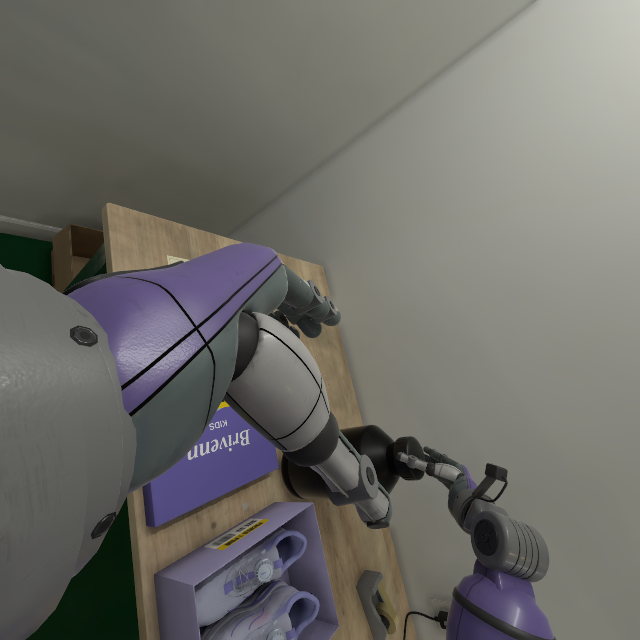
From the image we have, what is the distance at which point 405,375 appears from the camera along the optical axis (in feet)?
3.369

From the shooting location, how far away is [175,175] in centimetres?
114.3

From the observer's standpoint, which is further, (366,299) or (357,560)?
(366,299)

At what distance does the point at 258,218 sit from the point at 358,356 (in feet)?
2.719

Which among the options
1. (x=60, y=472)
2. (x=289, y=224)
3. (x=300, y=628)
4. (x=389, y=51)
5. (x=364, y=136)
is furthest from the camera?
(x=289, y=224)

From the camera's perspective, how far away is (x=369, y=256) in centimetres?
112.4

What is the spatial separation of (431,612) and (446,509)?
1.061 feet

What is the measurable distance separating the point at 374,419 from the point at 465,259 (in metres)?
0.599

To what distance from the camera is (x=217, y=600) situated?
513 millimetres

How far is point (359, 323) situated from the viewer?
1137mm

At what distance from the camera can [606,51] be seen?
29.87 inches

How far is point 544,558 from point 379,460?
29.1cm

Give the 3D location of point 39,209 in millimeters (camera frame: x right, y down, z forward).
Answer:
(-1028, -405, 1148)

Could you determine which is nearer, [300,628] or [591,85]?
[300,628]

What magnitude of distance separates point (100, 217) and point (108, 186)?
0.665 ft

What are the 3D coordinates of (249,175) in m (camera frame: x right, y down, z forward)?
(-0.277, -0.568, 1.231)

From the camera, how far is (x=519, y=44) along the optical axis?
0.869m

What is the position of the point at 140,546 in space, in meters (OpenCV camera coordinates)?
(-0.288, 0.364, 0.503)

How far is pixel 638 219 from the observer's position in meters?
0.714

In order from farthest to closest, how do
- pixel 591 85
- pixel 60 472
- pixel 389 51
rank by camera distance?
pixel 389 51
pixel 591 85
pixel 60 472

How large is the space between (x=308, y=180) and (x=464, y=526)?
125.5cm

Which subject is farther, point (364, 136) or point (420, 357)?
point (364, 136)

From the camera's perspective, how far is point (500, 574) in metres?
0.390
